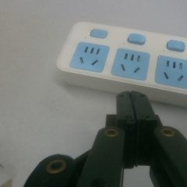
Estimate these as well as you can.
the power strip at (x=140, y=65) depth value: 163 mm
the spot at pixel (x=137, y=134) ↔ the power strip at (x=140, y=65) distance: 100 mm
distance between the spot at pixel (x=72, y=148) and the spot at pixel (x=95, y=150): 111 mm
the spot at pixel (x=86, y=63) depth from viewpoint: 171 mm
